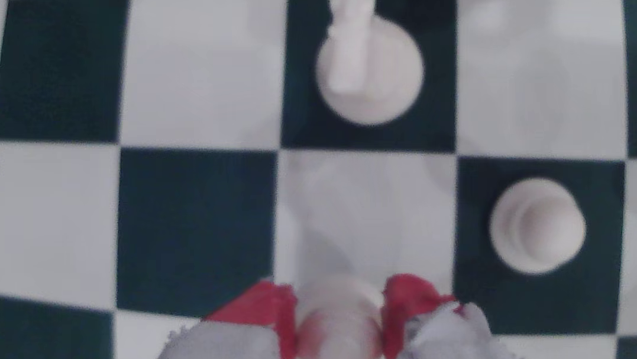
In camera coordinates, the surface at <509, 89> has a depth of 14.8 centimeters.
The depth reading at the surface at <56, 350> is 16.1 centimeters.
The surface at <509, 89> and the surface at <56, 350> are 12.0 centimeters apart.
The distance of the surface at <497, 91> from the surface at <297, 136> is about 4.3 centimeters.
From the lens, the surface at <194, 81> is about 15.9 centimeters away.
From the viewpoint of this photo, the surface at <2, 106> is 16.7 centimeters away.
